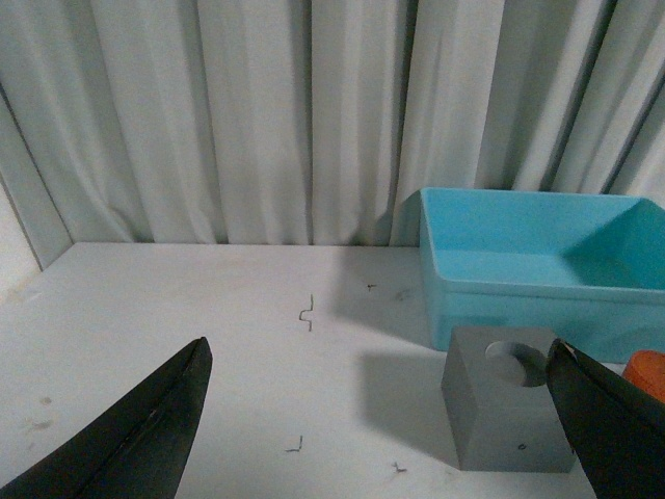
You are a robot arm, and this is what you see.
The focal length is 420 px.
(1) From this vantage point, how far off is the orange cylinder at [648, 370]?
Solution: ~0.329 meters
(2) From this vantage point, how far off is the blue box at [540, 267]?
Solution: ~0.600 meters
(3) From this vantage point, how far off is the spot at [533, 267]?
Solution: ~0.600 meters
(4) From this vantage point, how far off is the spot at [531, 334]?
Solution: ~0.366 meters
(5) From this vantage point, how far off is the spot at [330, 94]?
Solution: ~0.517 meters
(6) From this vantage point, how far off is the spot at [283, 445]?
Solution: ~0.366 meters
